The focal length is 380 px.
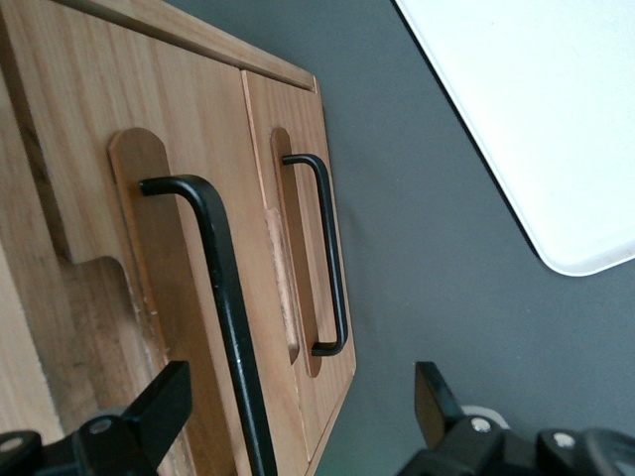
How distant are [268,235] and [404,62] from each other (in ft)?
0.756

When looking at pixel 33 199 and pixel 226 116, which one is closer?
pixel 33 199

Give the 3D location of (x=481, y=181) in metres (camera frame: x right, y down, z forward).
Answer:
(0.159, -0.056, 0.380)

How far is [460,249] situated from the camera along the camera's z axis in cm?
40.3

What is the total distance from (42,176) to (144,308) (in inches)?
2.55

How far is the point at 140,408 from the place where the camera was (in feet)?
0.361

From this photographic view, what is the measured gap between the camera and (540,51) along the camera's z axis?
337 mm

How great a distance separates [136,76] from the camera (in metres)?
0.168

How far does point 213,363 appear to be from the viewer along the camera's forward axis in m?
0.199

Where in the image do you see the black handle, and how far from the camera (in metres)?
(223, 297), 0.161 metres

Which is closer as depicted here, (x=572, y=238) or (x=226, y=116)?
(x=226, y=116)

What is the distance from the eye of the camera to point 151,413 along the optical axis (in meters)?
0.111

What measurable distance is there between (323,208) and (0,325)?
0.216m

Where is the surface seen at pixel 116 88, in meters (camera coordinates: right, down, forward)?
(-0.085, -0.062, 0.157)

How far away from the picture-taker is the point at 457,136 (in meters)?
0.376

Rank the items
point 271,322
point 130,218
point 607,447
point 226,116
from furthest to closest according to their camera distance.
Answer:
point 271,322, point 226,116, point 130,218, point 607,447

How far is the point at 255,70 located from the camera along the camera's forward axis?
28.5 centimetres

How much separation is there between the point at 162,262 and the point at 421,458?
0.134 metres
